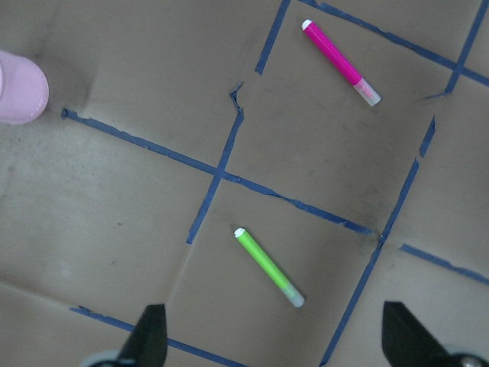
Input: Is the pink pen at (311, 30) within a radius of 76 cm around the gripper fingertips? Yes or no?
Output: Yes.
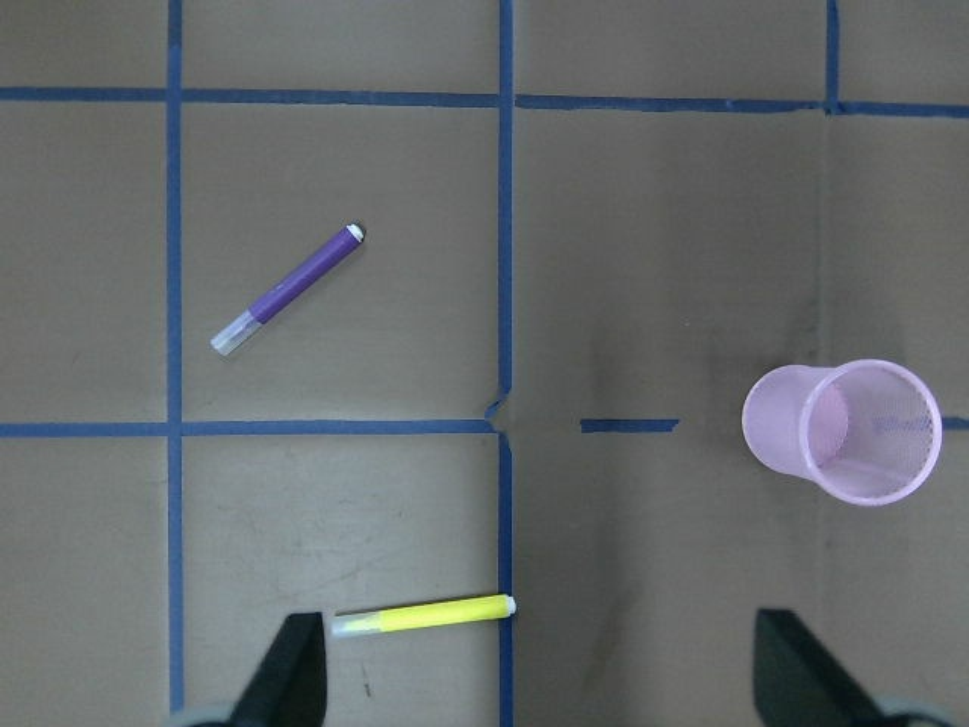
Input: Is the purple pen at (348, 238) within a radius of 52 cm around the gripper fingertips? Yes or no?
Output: Yes.
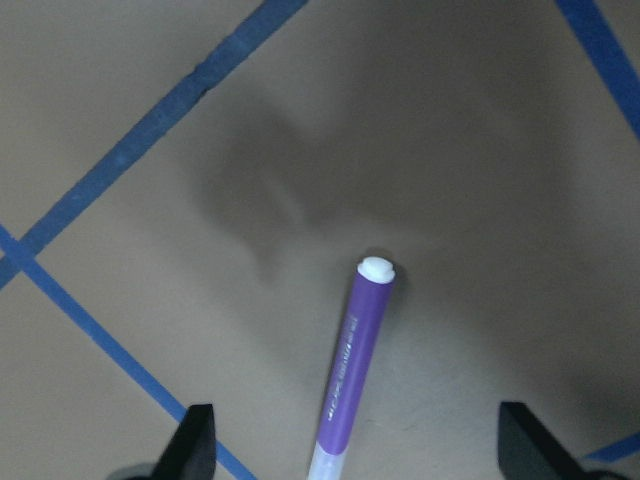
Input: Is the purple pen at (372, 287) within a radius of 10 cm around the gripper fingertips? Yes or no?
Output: Yes.
